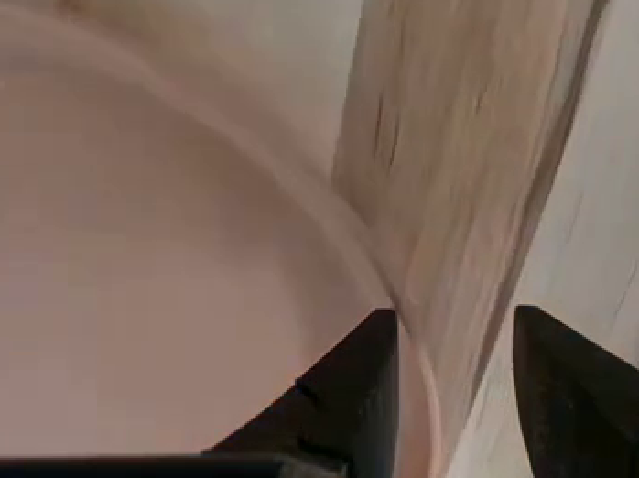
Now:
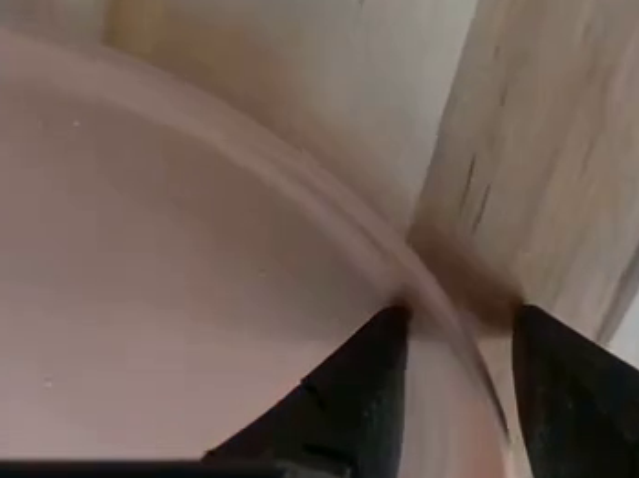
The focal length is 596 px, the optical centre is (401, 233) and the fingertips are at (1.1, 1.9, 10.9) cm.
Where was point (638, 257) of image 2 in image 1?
[536, 187]
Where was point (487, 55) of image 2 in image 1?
[384, 10]
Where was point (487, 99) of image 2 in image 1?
[389, 49]
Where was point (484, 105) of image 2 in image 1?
[386, 53]
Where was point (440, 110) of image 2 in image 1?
[348, 60]
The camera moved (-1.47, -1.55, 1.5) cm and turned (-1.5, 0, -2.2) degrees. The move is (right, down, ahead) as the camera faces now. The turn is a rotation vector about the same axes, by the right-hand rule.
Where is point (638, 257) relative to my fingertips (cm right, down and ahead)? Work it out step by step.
In image 1: (536, 187)
Lens distortion: small
With the camera's turn undone = (536, 187) rotated by (1.5, 0, 2.2) degrees = (538, 177)
Parallax in x = 538 − 638 = -100 px
Pixels from centre = 538 − 401 = 137 px
Depth = (focal length × move right − pixels from centre × move ahead) / parallax = (596 × (-1.47) − 137 × 1.5) / (-100) = (-876.12 − 205.5) / (-100) = -1081.62 / (-100) = 10.8 cm
Right of the camera = (x − centre x) × depth / focal length = (638 − 401) × 10.8 / 596 = 4.3 cm
Down from the camera = (y − centre y) × depth / focal length = (257 − 233) × 10.8 / 596 = 0.4 cm
Offset = (right, down, depth) − fingertips = (4.3, 0.4, 10.8) − (1.1, 1.9, 10.9) = (3.2, -1.5, -0.1) cm
Is that point where the fingertips would close? maybe
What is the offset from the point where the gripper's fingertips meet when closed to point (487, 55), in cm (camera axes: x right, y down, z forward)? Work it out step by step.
In image 1: (384, 10)
Lens distortion: small
With the camera's turn undone = (384, 10) rotated by (1.5, 0, 2.2) degrees = (393, -8)
Parallax in x = 393 − 487 = -94 px
Pixels from centre = 393 − 401 = -8 px
Depth = (focal length × move right − pixels from centre × move ahead) / parallax = (596 × (-1.47) − (-8) × 1.5) / (-94) = (-876.12 − (-12)) / (-94) = -864.12 / (-94) = 9.2 cm
Right of the camera = (x − centre x) × depth / focal length = (487 − 401) × 9.2 / 596 = 1.3 cm
Down from the camera = (y − centre y) × depth / focal length = (55 − 233) × 9.2 / 596 = -2.7 cm
Offset = (right, down, depth) − fingertips = (1.3, -2.7, 9.2) − (1.1, 1.9, 10.9) = (0.2, -4.6, -1.7) cm
Is that point where the fingertips would close? no
